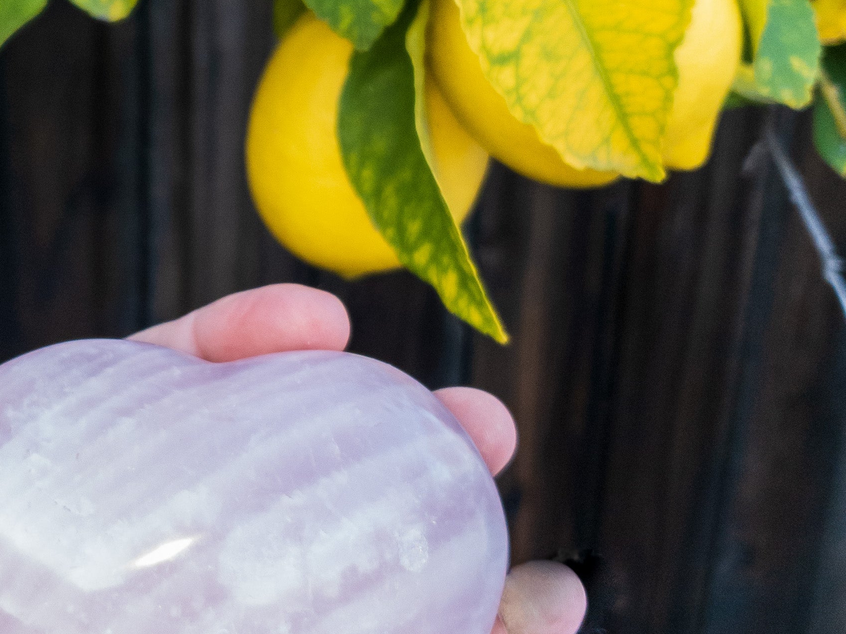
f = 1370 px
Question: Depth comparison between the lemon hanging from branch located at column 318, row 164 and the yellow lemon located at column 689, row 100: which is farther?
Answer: That's the lemon hanging from branch.

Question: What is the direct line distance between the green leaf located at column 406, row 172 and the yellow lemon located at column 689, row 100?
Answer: About 6.5 centimetres apart.

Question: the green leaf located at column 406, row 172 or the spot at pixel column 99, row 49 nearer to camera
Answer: The green leaf located at column 406, row 172 is the nearer one.

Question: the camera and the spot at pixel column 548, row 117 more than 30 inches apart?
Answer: Nope

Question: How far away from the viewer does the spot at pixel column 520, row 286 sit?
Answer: I'd estimate 50.5 centimetres.

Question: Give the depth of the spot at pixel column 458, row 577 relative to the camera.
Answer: It's about 33.3 centimetres away.

